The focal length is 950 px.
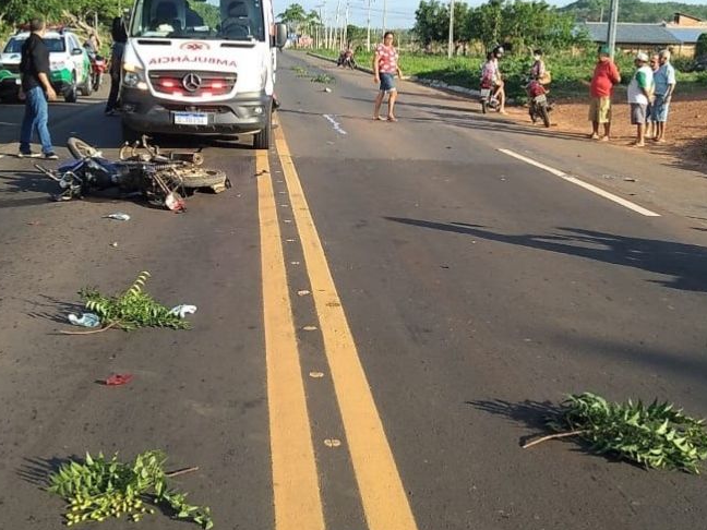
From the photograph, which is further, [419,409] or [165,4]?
[165,4]

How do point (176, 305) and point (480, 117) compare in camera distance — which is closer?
point (176, 305)

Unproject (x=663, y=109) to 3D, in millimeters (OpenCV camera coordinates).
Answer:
(5738, -2879, 17690)

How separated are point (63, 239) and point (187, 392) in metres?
3.75

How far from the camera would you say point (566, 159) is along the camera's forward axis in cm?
1506

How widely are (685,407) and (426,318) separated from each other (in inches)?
69.7

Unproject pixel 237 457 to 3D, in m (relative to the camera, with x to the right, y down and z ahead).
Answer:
(-0.49, 0.81, 3.97)

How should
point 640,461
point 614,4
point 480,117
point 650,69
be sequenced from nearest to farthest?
1. point 640,461
2. point 650,69
3. point 480,117
4. point 614,4

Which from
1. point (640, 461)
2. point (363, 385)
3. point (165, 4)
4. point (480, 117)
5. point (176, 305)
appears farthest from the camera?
point (480, 117)

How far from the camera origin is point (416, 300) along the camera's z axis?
6.37 meters

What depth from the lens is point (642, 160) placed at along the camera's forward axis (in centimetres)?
1531

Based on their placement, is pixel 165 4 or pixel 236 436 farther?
pixel 165 4

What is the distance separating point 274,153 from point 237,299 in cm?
801

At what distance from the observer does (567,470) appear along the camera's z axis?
3.96m

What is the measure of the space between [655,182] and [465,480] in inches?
390

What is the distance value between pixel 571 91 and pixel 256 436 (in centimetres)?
2661

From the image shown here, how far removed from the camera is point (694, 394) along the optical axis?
4873 millimetres

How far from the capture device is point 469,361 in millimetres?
5221

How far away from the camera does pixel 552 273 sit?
24.1ft

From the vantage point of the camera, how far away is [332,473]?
152 inches

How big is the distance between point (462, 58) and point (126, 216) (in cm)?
5347

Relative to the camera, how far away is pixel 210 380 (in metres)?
4.83

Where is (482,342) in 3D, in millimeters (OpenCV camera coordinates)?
(751, 453, 5548)
